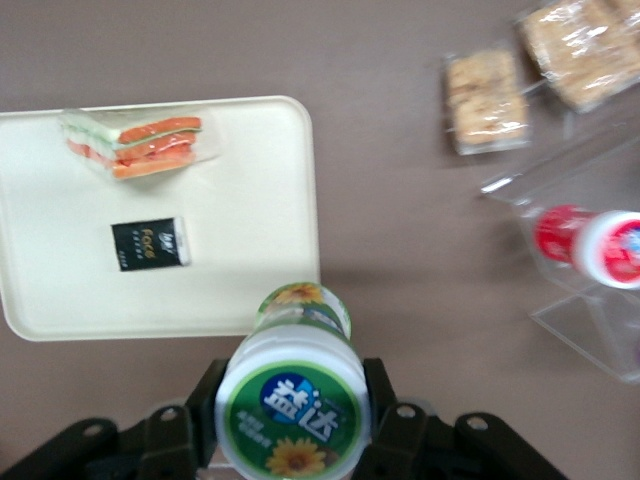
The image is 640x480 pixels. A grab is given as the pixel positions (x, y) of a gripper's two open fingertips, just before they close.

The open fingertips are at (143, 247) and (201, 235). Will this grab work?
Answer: No

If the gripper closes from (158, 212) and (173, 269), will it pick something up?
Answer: Yes

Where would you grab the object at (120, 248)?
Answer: [[149, 209], [161, 274]]

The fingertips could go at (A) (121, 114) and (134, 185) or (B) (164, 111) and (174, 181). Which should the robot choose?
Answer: A

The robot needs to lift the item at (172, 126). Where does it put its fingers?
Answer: [[101, 109], [103, 183]]

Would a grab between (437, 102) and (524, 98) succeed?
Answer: Yes

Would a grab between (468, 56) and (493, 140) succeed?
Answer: No

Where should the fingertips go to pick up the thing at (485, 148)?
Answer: [[438, 106], [525, 100]]

